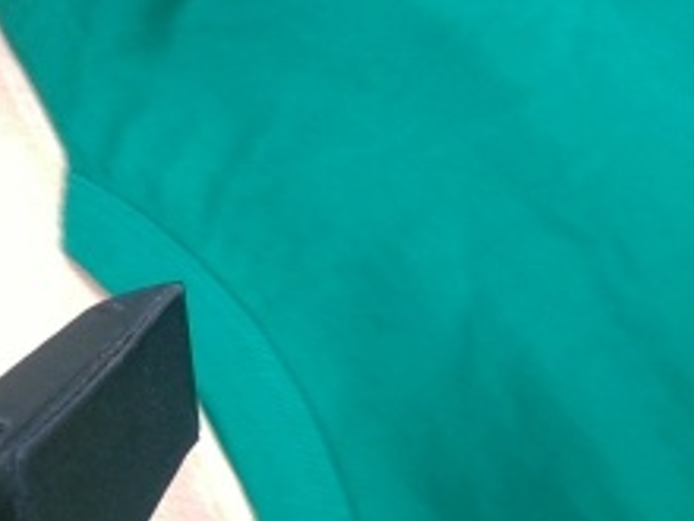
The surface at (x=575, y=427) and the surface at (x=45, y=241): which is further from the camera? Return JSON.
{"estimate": "surface at (x=45, y=241)"}
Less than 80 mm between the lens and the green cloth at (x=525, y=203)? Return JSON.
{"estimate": false}
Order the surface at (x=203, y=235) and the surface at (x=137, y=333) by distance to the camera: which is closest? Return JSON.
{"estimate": "surface at (x=137, y=333)"}
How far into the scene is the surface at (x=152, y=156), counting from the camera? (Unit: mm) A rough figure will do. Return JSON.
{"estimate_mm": 194}
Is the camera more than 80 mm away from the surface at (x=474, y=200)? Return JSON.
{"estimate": true}
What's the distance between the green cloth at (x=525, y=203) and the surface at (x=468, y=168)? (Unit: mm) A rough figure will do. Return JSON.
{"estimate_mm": 18}
